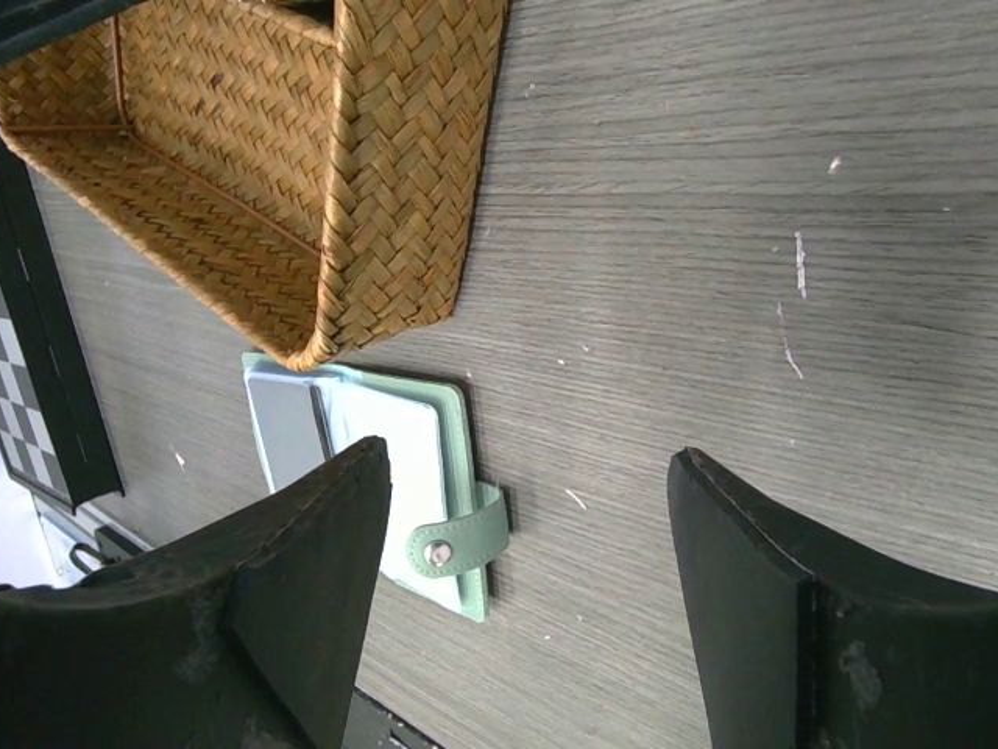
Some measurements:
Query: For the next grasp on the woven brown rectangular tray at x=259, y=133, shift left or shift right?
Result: It's left for the woven brown rectangular tray at x=259, y=133.
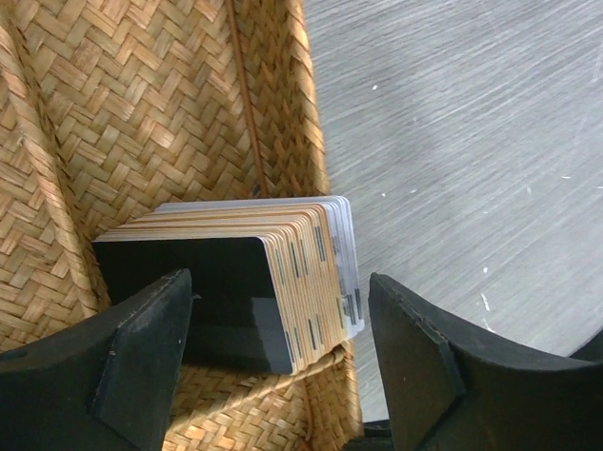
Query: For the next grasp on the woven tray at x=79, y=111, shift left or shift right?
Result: It's left for the woven tray at x=79, y=111.
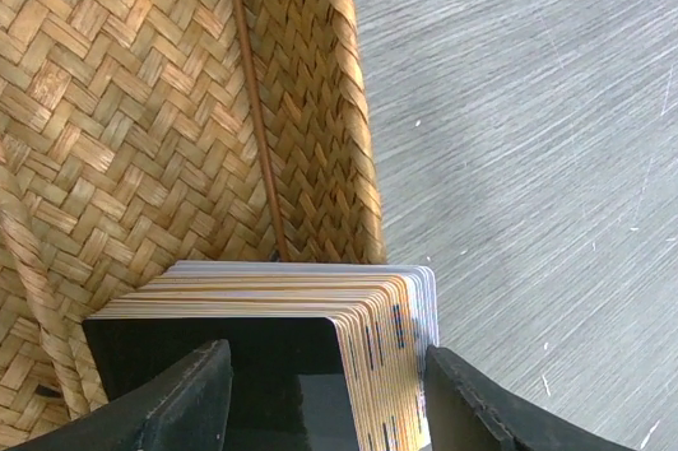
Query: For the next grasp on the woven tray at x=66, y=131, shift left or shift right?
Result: It's left for the woven tray at x=66, y=131.
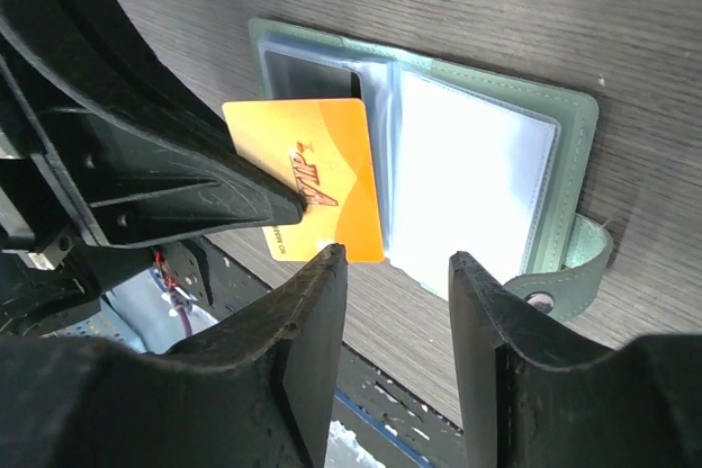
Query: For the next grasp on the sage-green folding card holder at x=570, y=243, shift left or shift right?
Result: It's right for the sage-green folding card holder at x=570, y=243.
